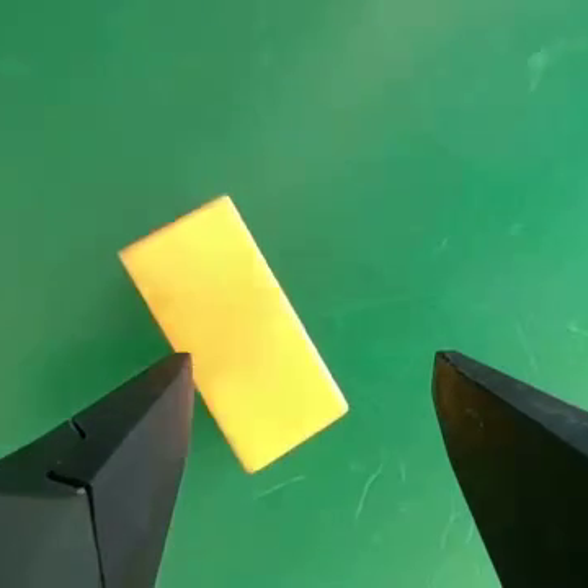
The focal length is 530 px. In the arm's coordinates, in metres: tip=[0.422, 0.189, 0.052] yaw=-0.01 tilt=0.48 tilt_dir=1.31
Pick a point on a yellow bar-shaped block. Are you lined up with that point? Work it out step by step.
Yellow bar-shaped block: pixel (232, 332)
Going straight down, the gripper lands at: (316, 375)
Offset right in the image: about -0.019 m
Offset up in the image: about 0.010 m
Image right, in the arm's axes = (cos(yaw), sin(yaw)) = (cos(-0.01), sin(-0.01)) = (1.000, -0.010)
Image up, in the arm's axes = (-sin(yaw), cos(yaw)) = (0.010, 1.000)
Move = offset right * image right + offset up * image up = -0.019 * (1.000, -0.010) + 0.010 * (0.010, 1.000) = (-0.019, 0.010) m
New position = tip + move = (0.422, 0.189) + (-0.019, 0.010) = (0.403, 0.199) m
Length of the move = sqrt((-0.019)^2 + 0.010^2) = 0.021 m
Lined up (within 0.02 m)? 0.021 >= 0.02, so no
